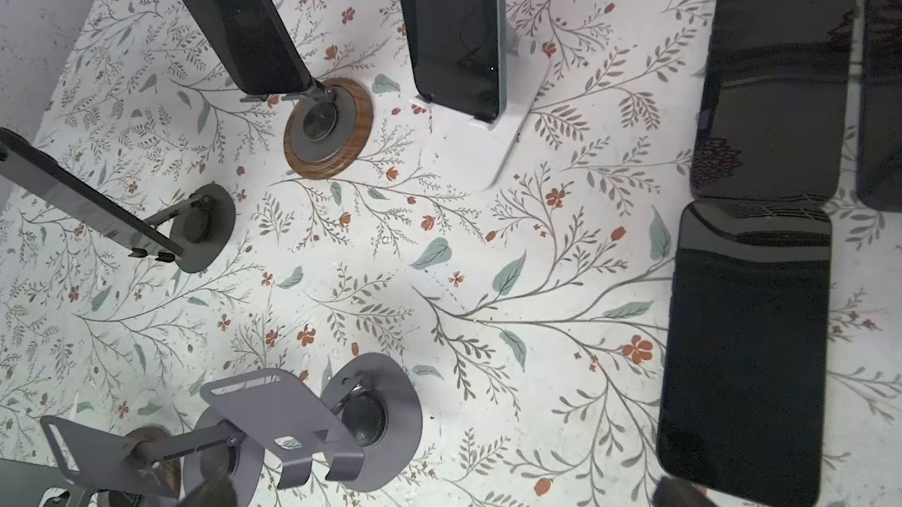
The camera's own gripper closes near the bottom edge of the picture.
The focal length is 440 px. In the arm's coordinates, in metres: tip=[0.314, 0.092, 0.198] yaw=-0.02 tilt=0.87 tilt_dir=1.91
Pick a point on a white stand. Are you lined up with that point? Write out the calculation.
White stand: at (471, 145)
Spot straight below the gripper: (564, 444)
Offset right in the picture ≈ -0.049 m
Offset up in the picture ≈ 0.196 m
Picture right, in the arm's axes = (cos(yaw), sin(yaw)) = (cos(-0.02), sin(-0.02)) = (1.000, -0.020)
Picture up, in the arm's axes = (-sin(yaw), cos(yaw)) = (0.020, 1.000)
Move = offset right × picture right + offset up × picture up = -0.049 × (1.000, -0.020) + 0.196 × (0.020, 1.000) = (-0.045, 0.197) m
Goal = tip + move = (0.314, 0.092) + (-0.045, 0.197) = (0.269, 0.289) m
Length of the move = √((-0.045)² + 0.197²) = 0.202 m
Lined up (within 0.02 m)? 0.202 ≥ 0.02, so no
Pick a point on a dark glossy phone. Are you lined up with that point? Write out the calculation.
Dark glossy phone: at (779, 45)
Spot straight below the gripper: (564, 444)
Offset right in the picture ≈ 0.149 m
Offset up in the picture ≈ 0.213 m
Picture right, in the arm's axes = (cos(yaw), sin(yaw)) = (cos(-0.02), sin(-0.02)) = (1.000, -0.020)
Picture up, in the arm's axes = (-sin(yaw), cos(yaw)) = (0.020, 1.000)
Move = offset right × picture right + offset up × picture up = 0.149 × (1.000, -0.020) + 0.213 × (0.020, 1.000) = (0.153, 0.210) m
Goal = tip + move = (0.314, 0.092) + (0.153, 0.210) = (0.467, 0.302) m
Length of the move = √(0.153² + 0.210²) = 0.260 m
Lined up (within 0.02 m)? 0.260 ≥ 0.02, so no
